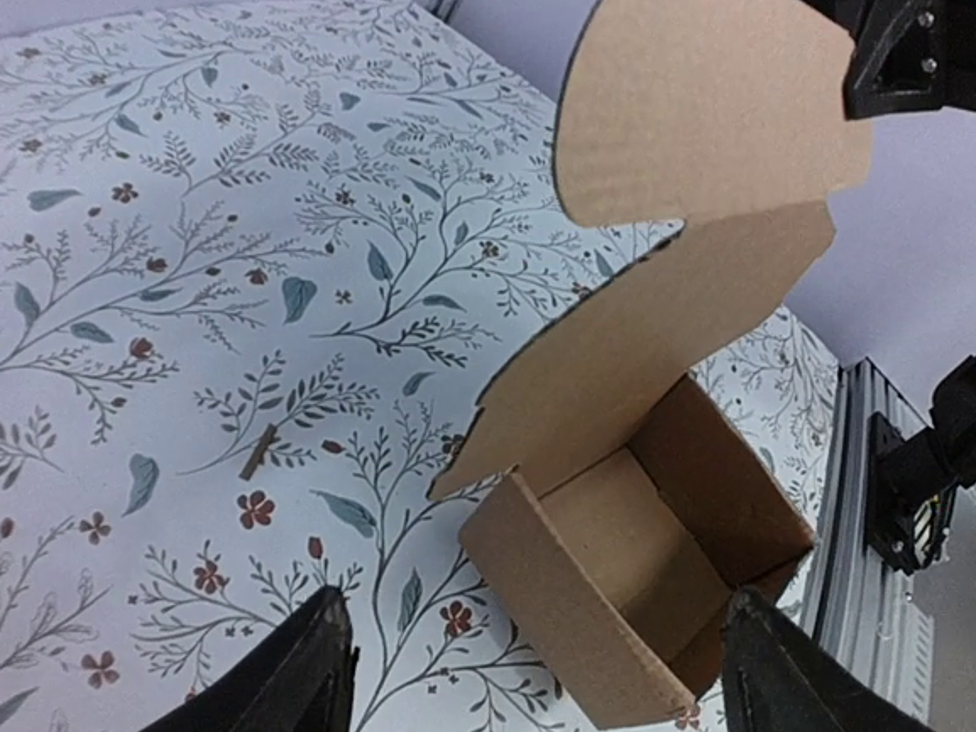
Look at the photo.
You're trying to reach the paper box near (636, 511). Move left or right?
Answer: Right
how much further does the gripper need to advance to be level with the paper box near (636, 511)
A rough figure will do. Write numbers in words.
Answer: Six inches
